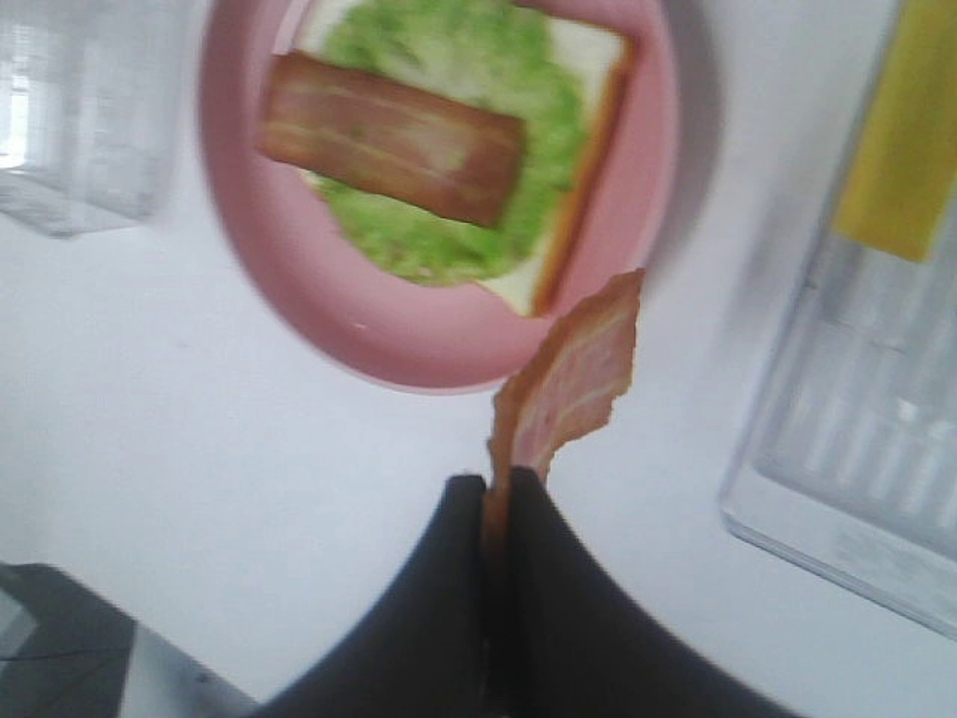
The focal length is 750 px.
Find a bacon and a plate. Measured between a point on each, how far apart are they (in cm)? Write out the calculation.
Bacon: at (374, 133), depth ≈ 29.3 cm
Plate: at (446, 340), depth ≈ 31.9 cm
Offset in the image plane ≈ 8.5 cm
Depth offset = 31.9 - 29.3 = 2.6 cm
Distance = √(offset in the image plane² + depth offset²) = √(8.5² + 2.6²) = 8.9 cm
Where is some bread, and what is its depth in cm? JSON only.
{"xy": [595, 53], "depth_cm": 26.2}
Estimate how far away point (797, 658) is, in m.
0.290
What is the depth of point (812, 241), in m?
0.268
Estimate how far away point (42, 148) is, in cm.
40.5
